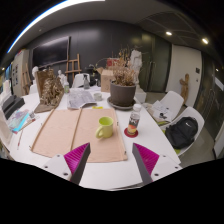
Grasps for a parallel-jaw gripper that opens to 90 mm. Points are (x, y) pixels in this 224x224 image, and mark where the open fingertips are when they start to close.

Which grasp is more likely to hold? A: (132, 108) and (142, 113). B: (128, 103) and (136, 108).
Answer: A

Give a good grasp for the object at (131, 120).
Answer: [[130, 110], [142, 112]]

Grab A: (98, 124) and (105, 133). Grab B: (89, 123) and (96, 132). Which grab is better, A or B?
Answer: A

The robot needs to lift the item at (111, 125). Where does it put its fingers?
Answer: [[97, 127], [113, 129]]

